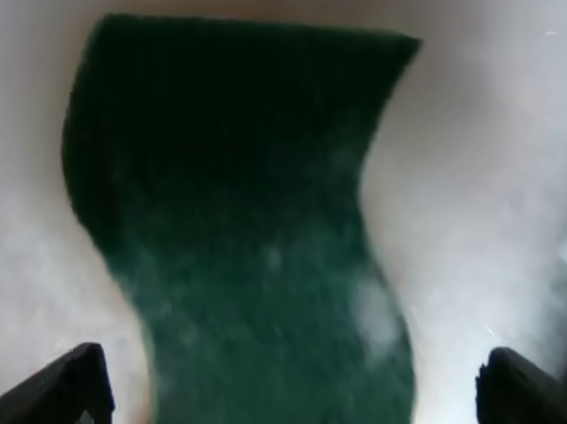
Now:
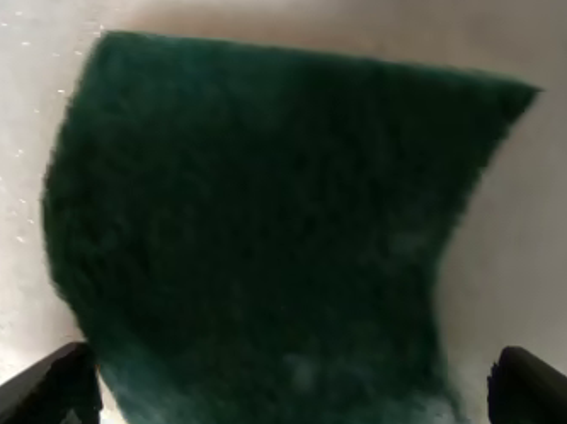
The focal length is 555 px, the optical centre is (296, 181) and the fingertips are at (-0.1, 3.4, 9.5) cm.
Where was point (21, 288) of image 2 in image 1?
[53, 211]
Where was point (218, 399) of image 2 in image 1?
[213, 284]
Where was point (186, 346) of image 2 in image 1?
[186, 248]
